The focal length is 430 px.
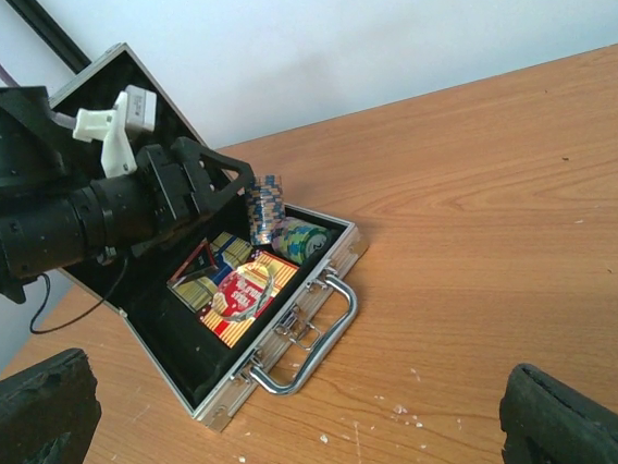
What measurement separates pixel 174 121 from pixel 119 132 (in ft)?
0.412

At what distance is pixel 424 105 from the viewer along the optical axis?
51.2 centimetres

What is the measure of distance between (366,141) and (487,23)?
0.181 m

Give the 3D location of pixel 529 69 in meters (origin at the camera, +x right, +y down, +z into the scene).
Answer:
(0.233, -0.172, 0.453)

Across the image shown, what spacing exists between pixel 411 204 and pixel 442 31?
22.9 centimetres

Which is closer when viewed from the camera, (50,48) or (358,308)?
(358,308)

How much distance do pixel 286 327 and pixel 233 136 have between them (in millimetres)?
517

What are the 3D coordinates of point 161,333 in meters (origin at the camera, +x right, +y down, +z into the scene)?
(-0.151, 0.104, 0.430)

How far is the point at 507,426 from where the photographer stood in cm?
9.5

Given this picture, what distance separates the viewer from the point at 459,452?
0.791ft

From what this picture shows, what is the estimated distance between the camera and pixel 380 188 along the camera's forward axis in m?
0.445

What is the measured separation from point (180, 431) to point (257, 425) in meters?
0.081

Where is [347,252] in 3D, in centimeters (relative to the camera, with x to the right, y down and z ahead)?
(3.4, 1.8, 37.6)

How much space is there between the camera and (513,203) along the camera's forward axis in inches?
13.52

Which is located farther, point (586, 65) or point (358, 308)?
point (586, 65)

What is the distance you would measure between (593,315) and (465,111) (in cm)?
27.3

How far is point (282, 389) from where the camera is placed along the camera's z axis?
1.041 ft

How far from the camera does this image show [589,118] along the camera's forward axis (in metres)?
0.363

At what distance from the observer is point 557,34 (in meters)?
0.448

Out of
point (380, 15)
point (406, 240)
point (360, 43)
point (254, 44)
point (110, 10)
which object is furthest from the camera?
point (110, 10)

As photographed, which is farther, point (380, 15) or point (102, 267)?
point (380, 15)

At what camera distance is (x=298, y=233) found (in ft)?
1.292

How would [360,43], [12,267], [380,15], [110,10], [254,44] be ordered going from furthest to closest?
1. [110,10]
2. [254,44]
3. [360,43]
4. [380,15]
5. [12,267]
